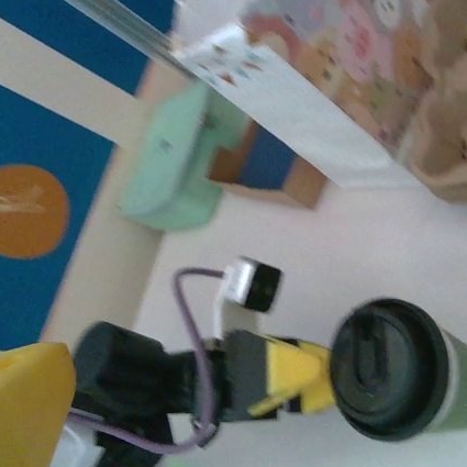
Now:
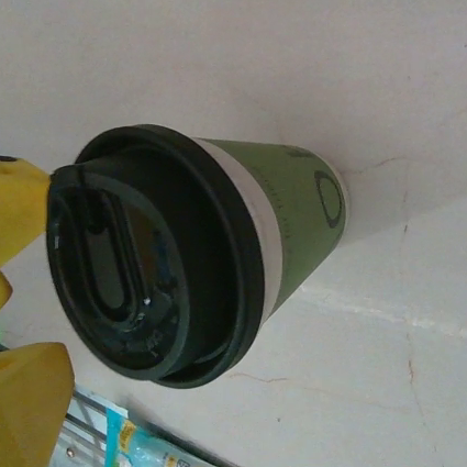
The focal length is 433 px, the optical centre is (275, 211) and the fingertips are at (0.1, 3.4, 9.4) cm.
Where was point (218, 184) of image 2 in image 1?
[434, 327]
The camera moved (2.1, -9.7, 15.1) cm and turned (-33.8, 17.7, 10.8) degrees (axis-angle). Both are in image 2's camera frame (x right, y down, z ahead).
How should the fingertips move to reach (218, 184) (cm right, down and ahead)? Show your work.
Match in image 1: (434, 327)
Lens distortion: small
With the camera's turn undone = (434, 327) rotated by (33.8, -17.7, -10.8) degrees = (287, 45)
Disparity in y = 45 − 184 = -139 px
Pixels from centre = 45 − 211 = -166 px
Depth = (focal length × move down − pixels from centre × move ahead) ÷ disparity = (433 × (-9.7) − (-166) × 15.1) ÷ (-139) = (-4200.1 − (-2506.6)) ÷ (-139) = -1693.5 ÷ (-139) = 12.2 cm
Right of the camera = (x − centre x) × depth ÷ focal length = (218 − 275) × 12.2 ÷ 433 = -1.6 cm
Down from the camera = (y − centre y) × depth ÷ focal length = (184 − 211) × 12.2 ÷ 433 = -0.8 cm
Offset = (right, down, depth) − fingertips = (-1.6, -0.8, 12.2) − (0.1, 3.4, 9.4) = (-1.7, -4.2, 2.8) cm
Between the fingers? no
